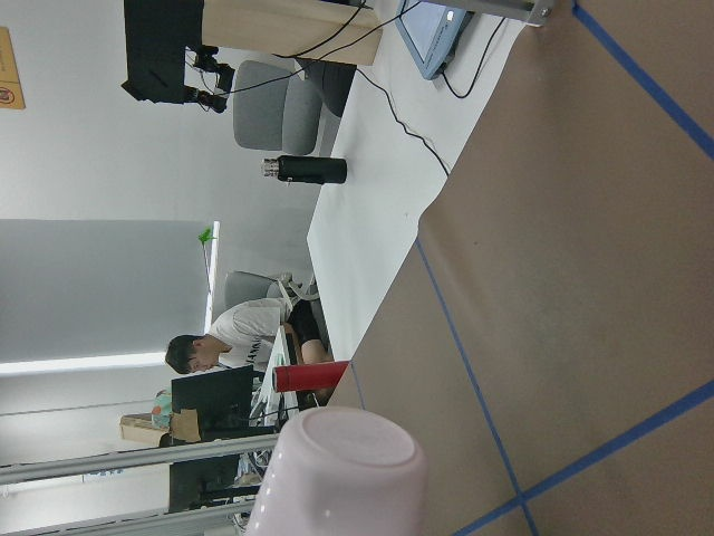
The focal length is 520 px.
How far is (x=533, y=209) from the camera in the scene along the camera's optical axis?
0.562 meters

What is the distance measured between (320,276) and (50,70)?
1.769 metres

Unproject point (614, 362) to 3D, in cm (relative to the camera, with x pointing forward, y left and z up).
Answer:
(46.7, -23.1, -8.7)

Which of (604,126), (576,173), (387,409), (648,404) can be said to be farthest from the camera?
(387,409)

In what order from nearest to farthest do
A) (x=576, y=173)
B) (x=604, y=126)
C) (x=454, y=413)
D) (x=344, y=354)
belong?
1. (x=604, y=126)
2. (x=576, y=173)
3. (x=454, y=413)
4. (x=344, y=354)

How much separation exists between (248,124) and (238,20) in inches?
59.93

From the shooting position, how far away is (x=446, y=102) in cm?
92.9

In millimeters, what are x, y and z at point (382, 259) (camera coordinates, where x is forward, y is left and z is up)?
(1209, -56, 16)

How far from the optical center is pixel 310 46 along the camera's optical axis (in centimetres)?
117.1

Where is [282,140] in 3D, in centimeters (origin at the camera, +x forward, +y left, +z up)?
(267.9, 39.2, 65.5)

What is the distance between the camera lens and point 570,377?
1.697 feet

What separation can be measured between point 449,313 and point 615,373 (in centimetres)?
29.0

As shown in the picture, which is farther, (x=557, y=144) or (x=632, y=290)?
(x=557, y=144)

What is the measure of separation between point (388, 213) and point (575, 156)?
681 millimetres

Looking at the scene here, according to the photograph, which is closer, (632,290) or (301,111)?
(632,290)

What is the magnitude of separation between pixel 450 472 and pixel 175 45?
99.5 cm

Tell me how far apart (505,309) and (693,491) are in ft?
0.855

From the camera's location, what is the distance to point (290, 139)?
8.710 feet

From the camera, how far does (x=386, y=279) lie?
1190mm

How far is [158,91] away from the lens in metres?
1.171

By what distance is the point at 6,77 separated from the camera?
2.370 m

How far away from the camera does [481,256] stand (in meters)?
0.657

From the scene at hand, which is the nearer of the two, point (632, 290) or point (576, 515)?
point (632, 290)
